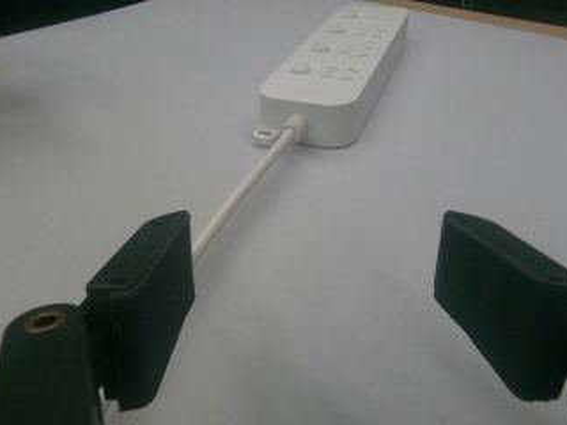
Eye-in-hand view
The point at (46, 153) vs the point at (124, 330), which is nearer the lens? The point at (124, 330)
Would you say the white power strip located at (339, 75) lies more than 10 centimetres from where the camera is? Yes
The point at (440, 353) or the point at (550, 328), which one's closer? The point at (550, 328)
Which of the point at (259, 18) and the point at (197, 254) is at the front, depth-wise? The point at (197, 254)
